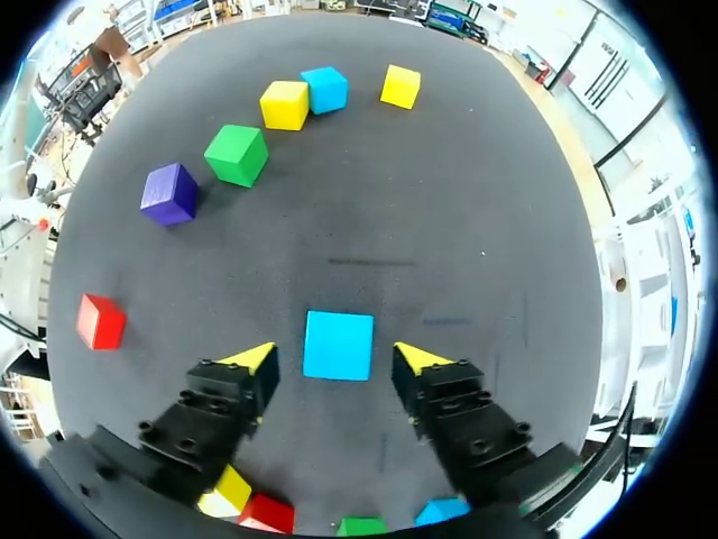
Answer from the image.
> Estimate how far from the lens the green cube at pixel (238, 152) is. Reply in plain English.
Around 0.123 m.
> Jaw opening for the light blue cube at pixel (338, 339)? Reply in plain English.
The light blue cube at pixel (338, 339): about 0.029 m.
